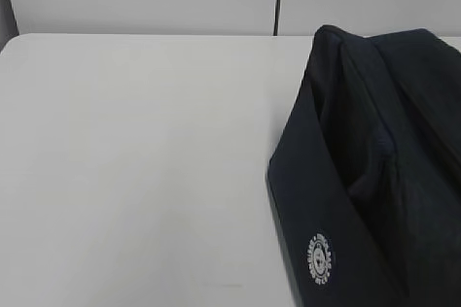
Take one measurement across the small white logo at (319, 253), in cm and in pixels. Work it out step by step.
Physical size ≈ 3.6 cm
Edges: (319, 233), (319, 285)
Size in the image = 285 - 233 = 52 px
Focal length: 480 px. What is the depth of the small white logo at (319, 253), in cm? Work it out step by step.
Distance = focal length * physical size / size in the image = 480 * 3.6 / 52 = 33.2 cm
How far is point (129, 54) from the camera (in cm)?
61.2
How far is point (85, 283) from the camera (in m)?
0.377
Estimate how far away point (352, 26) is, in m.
0.668
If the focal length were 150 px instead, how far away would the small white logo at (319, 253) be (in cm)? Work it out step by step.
Distance = focal length * physical size / size in the image = 150 * 3.6 / 52 = 10.4 cm
